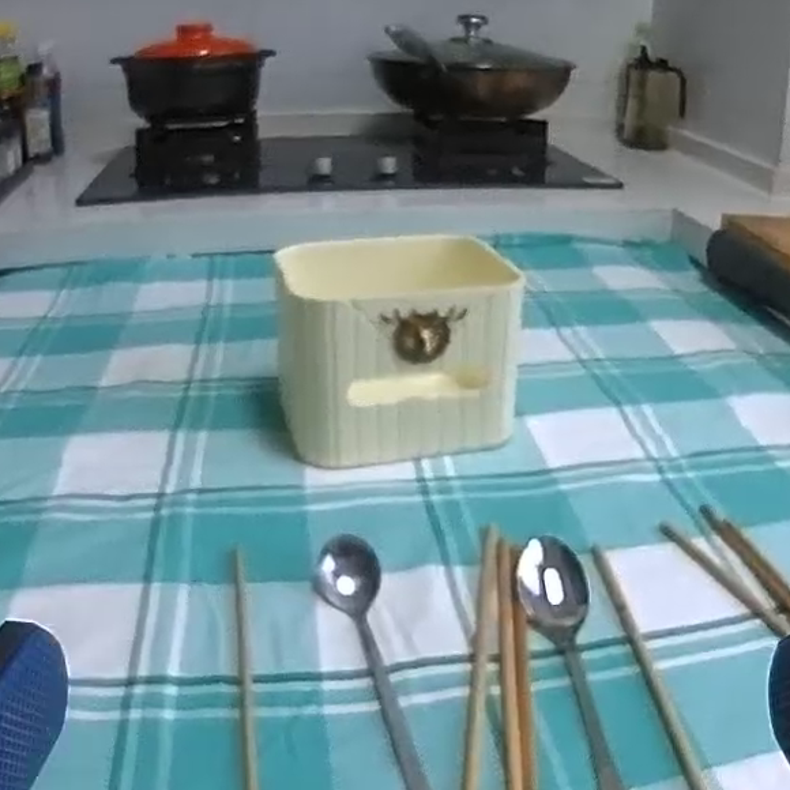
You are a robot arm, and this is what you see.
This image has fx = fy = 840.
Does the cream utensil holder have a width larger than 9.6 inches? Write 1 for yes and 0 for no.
0
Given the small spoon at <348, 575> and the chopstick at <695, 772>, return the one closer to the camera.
chopstick
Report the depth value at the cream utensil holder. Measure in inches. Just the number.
21.3
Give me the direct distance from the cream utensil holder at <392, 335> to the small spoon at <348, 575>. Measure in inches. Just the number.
6.5
